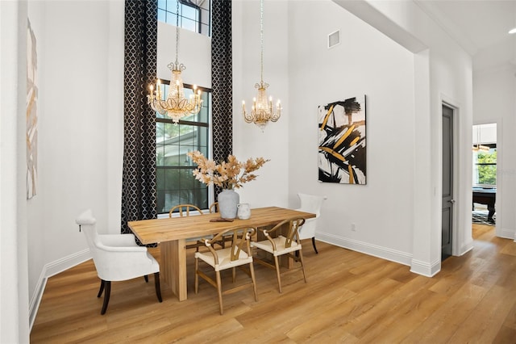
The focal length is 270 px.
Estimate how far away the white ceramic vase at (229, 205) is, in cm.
332.6
